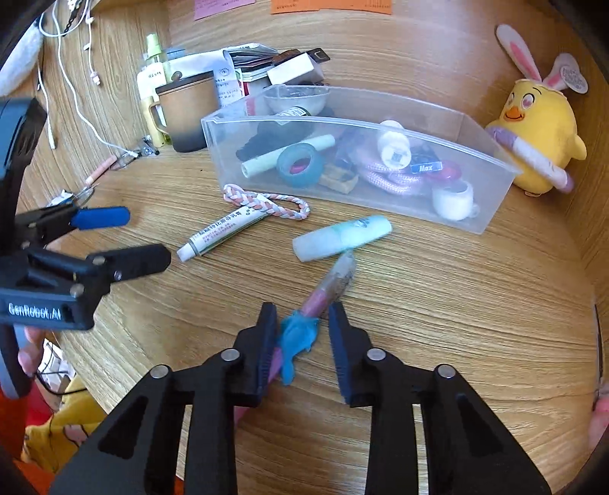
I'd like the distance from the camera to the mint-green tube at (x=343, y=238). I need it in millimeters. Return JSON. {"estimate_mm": 153}
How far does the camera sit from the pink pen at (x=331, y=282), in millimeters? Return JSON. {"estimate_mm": 134}
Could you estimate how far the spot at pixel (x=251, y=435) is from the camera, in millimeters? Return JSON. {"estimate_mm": 87}
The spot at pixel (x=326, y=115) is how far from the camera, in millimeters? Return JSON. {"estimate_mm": 272}
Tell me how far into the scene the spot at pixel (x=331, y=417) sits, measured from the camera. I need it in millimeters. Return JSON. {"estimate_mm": 93}
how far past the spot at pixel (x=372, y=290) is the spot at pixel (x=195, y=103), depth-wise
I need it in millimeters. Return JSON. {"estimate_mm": 108}
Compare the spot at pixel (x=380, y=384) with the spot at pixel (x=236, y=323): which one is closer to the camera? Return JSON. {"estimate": "spot at pixel (x=380, y=384)"}
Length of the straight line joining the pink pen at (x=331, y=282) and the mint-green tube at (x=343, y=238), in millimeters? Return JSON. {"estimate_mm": 34}
